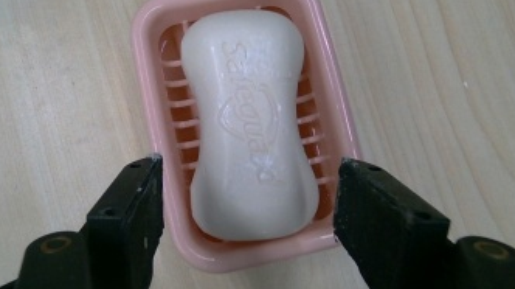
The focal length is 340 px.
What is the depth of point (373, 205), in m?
0.081
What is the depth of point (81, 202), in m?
0.170
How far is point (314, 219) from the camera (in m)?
0.145
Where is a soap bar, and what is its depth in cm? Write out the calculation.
Position in the image: (255, 193)
Endpoints: (243, 12), (257, 238)
Size in pixels = √((257 - 243)² + (238 - 12)²) = 226 px
Real size ≈ 8.8 cm
Distance = focal length × real size / size in pixels = 340 × 8.8 / 226 = 13.2 cm
